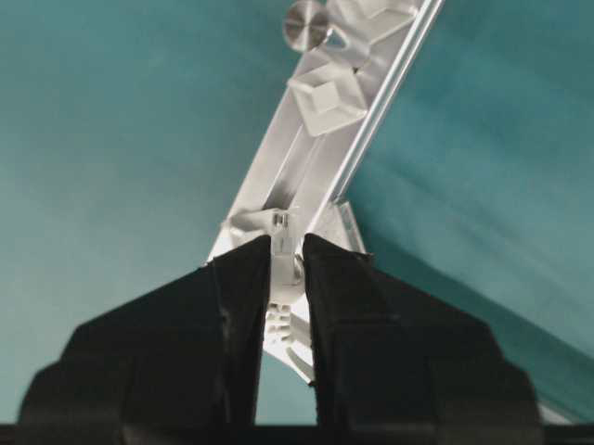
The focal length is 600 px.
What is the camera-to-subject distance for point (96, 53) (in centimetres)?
25.5

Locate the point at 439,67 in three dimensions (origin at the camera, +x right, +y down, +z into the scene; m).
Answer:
(0.051, -0.057, 0.210)

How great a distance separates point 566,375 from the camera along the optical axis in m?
0.21

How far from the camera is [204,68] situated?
0.24m

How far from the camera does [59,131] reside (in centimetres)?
26.6

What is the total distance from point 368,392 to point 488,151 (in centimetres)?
15.6

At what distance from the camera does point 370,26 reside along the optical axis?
18.1 cm

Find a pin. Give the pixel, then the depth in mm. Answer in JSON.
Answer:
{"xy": [325, 103], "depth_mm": 188}

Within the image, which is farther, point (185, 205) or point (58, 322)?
point (58, 322)

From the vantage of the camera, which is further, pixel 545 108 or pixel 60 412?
pixel 545 108

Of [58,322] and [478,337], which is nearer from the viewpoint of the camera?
[478,337]

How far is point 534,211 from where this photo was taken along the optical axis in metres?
0.21

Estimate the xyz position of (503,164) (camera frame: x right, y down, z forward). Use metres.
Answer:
(0.072, -0.023, 0.208)

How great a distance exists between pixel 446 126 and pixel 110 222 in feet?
0.48

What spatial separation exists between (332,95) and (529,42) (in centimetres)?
7.0

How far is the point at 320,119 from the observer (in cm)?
19.1

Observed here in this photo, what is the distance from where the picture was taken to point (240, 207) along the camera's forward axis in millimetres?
208
